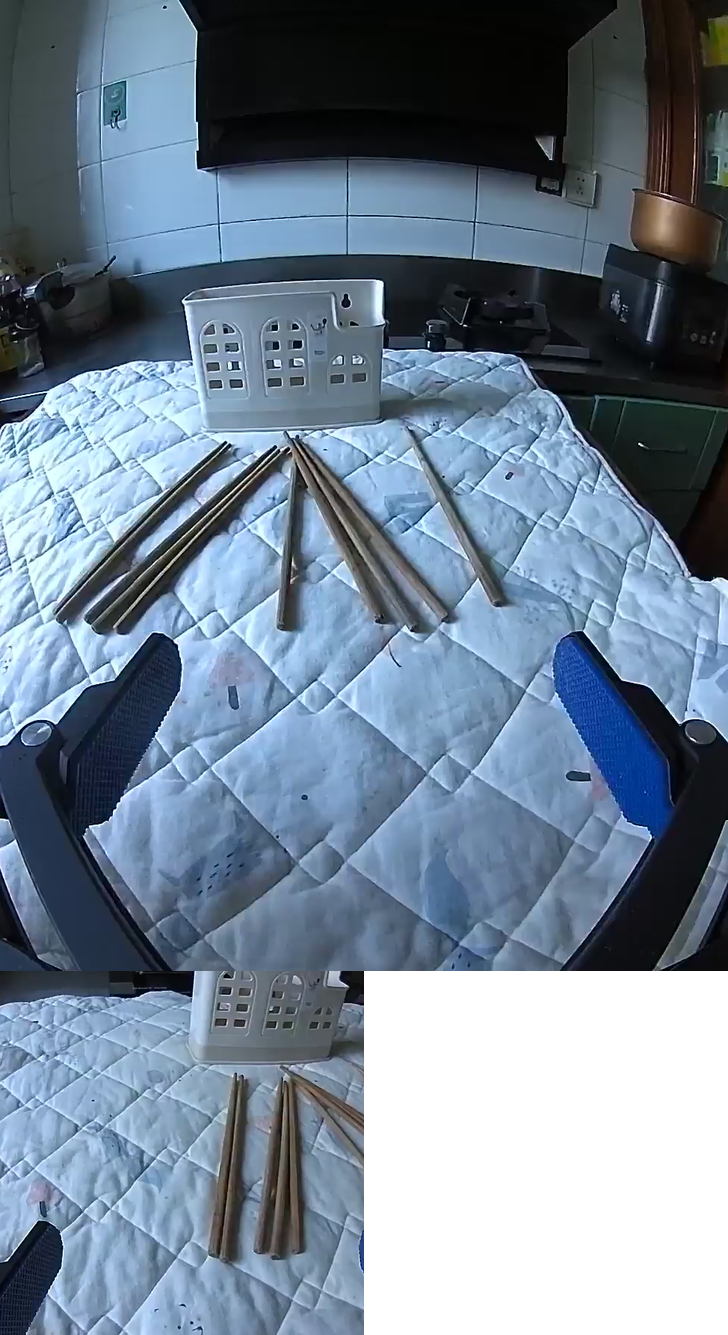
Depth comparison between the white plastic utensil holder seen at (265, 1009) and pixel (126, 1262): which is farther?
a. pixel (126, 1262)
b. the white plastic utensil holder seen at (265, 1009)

b. the white plastic utensil holder seen at (265, 1009)

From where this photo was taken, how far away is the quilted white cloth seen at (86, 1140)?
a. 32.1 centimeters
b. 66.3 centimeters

a. 32.1 centimeters

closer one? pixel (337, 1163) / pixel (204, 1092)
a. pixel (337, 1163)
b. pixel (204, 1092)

a. pixel (337, 1163)

